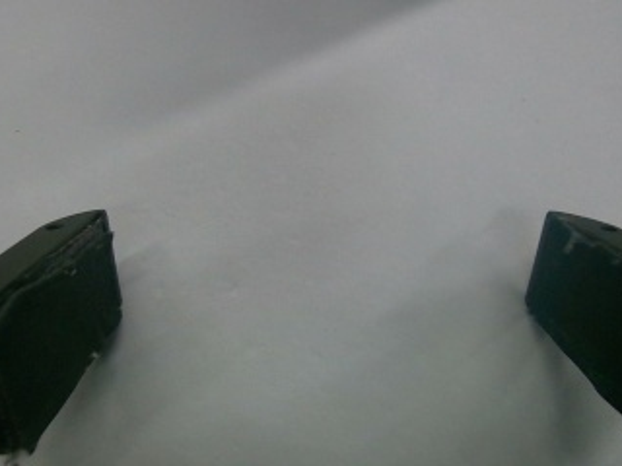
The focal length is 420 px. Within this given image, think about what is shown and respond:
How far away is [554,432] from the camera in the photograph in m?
0.086

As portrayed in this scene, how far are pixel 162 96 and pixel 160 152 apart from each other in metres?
0.019

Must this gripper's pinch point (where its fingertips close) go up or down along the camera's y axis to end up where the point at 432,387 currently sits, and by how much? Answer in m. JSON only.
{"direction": "down", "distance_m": 0.026}

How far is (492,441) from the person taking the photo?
0.085m

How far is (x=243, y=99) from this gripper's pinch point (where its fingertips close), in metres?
0.051

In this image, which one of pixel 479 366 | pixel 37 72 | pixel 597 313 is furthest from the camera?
pixel 37 72

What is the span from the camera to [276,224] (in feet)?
0.336

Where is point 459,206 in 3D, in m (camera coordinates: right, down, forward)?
(0.037, -0.007, 0.106)

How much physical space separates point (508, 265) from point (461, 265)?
0.036ft

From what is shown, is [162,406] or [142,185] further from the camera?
[142,185]

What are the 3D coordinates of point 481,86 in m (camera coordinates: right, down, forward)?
(0.049, -0.042, 0.122)

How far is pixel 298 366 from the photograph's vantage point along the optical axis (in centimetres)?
8.9

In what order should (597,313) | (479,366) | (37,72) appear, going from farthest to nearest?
1. (37,72)
2. (479,366)
3. (597,313)

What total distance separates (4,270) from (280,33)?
10.2cm

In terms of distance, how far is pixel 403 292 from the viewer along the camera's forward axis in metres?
0.097

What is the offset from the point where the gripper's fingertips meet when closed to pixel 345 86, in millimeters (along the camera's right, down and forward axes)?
(3, -48, 8)

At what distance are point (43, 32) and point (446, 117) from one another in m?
0.124

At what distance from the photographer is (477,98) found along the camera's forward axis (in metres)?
0.120

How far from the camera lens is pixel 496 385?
0.293ft

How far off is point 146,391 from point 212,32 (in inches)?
4.07

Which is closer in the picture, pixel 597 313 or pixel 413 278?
pixel 597 313

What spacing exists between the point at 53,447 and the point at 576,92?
15.8cm

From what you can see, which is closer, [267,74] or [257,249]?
[257,249]

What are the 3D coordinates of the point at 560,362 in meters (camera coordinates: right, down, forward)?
(0.054, 0.028, 0.092)

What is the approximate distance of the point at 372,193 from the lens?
107mm

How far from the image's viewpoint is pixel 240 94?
0.387 feet

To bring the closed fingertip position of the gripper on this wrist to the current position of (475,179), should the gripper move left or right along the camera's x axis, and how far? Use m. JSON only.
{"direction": "right", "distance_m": 0.036}
